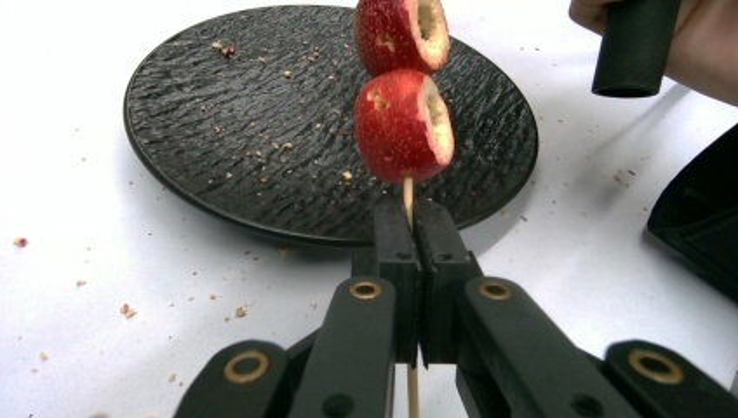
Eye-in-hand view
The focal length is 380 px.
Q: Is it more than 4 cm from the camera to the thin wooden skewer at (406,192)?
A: yep
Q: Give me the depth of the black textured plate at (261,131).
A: The black textured plate at (261,131) appears at a camera distance of 18.8 cm.
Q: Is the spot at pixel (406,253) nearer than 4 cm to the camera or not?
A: nope
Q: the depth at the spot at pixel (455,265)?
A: From where the picture was taken, the spot at pixel (455,265) is about 7.7 cm away.
